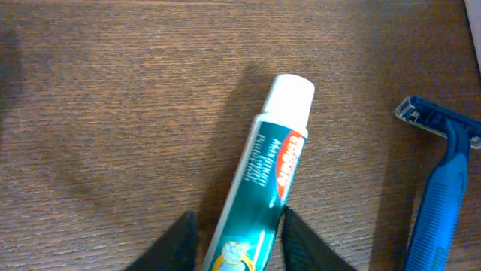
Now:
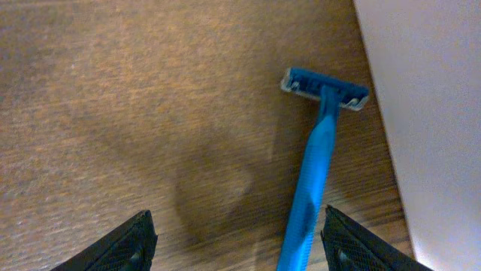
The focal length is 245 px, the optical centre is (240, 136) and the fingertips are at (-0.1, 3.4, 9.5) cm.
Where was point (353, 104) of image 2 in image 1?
[474, 142]
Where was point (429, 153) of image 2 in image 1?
out of view
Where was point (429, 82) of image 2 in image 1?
out of view
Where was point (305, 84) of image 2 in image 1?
[426, 115]
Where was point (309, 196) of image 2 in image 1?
[437, 242]
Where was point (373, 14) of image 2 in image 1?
out of view
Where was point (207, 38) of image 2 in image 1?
[320, 55]
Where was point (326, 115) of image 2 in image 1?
[457, 154]
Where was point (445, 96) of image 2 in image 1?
out of view
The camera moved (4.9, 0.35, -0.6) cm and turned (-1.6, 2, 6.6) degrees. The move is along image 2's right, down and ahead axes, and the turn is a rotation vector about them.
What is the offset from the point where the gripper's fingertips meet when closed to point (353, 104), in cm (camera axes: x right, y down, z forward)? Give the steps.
In image 1: (474, 142)
Lens distortion: small
Corrected for the turn = (474, 142) rotated by (1.6, -2, -6.6) degrees = (457, 109)
Disparity in x = 457 - 353 = 104 px
Pixels from centre = 457 - 240 = 217 px
Depth = (focal length * move right - pixels from centre * move ahead) / disparity = (245 * 4.9 - 217 * (-0.6)) / 104 = (1200.5 - (-130.2)) / 104 = 1330.7 / 104 = 12.8 cm
Right of the camera = (x - centre x) * depth / focal length = (353 - 240) * 12.8 / 245 = 5.9 cm
Down from the camera = (y - centre y) * depth / focal length = (104 - 136) * 12.8 / 245 = -1.7 cm
From the fingertips = (right, down, depth) - fingertips = (5.9, -1.7, 12.8) - (-0.1, 3.4, 9.5) = (6.0, -5.1, 3.3) cm
Would the fingertips close on that exact spot? no
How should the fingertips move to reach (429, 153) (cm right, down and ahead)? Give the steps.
In image 1: out of view, so can't triangulate
Depth ≈ 10.5 cm
Right of the camera = (x - centre x) * depth / focal length = (429 - 240) * 10.5 / 245 = 8.1 cm
Down from the camera = (y - centre y) * depth / focal length = (153 - 136) * 10.5 / 245 = 0.7 cm
From the fingertips = (right, down, depth) - fingertips = (8.1, 0.7, 10.5) - (-0.1, 3.4, 9.5) = (8.2, -2.7, 1.0) cm
Would the fingertips close on that exact spot? no
